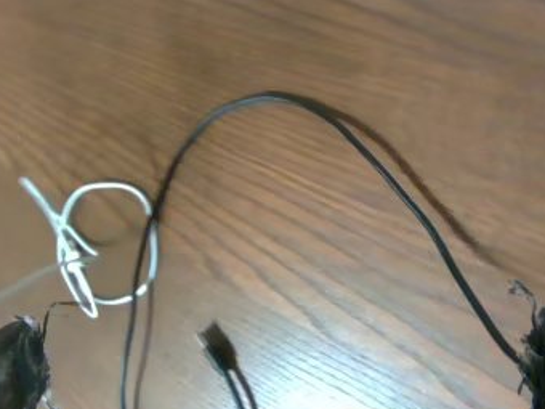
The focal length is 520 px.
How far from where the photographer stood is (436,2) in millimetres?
326

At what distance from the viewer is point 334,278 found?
1.123 feet

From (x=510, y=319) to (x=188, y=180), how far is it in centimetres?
24.2

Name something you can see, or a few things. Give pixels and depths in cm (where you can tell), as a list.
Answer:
- white cable (106,255)
- black plug (213,344): 38.0 cm

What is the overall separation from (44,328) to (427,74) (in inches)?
14.99

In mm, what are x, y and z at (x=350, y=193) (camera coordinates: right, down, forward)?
(51, -8, 342)

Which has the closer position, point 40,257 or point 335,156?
point 335,156

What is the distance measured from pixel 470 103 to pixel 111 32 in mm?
316

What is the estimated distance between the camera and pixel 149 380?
0.404 metres

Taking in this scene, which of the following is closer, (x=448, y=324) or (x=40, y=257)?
(x=448, y=324)

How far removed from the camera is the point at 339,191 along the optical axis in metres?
0.346

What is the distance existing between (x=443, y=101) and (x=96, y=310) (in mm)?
316

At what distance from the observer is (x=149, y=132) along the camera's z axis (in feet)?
1.398

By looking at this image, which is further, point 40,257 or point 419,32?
point 40,257

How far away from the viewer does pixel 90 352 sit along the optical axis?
1.426 ft

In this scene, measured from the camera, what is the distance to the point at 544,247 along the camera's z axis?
0.943ft

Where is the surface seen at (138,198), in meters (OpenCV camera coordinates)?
(-0.109, -0.006, 0.426)

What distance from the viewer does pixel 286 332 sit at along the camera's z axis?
0.354 metres
